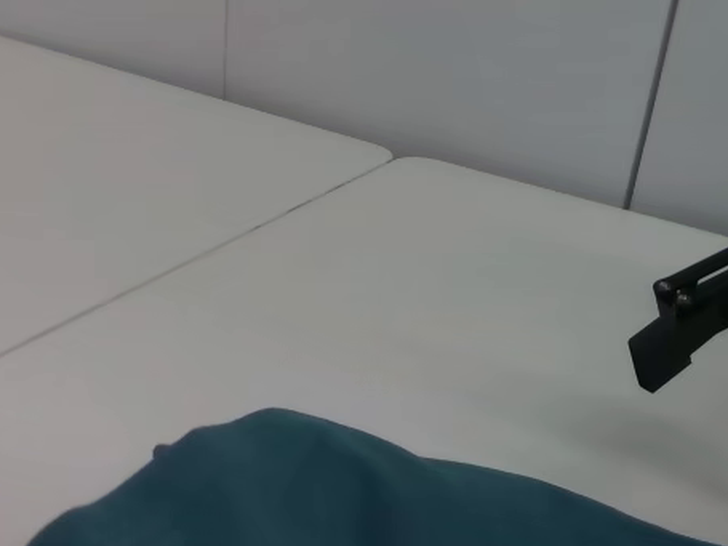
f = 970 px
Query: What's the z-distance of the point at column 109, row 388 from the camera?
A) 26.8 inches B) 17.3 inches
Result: B
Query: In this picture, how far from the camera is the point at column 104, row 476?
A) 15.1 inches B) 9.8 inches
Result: A
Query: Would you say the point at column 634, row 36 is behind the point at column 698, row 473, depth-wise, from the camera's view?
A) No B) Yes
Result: B
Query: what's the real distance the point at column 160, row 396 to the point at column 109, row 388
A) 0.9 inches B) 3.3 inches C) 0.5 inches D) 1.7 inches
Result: A
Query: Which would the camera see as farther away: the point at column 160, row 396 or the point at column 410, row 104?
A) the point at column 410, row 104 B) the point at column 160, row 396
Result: A
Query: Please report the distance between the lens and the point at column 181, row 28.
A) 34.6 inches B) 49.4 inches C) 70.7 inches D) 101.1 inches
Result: A
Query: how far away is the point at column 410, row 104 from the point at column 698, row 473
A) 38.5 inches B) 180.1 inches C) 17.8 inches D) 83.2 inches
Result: C
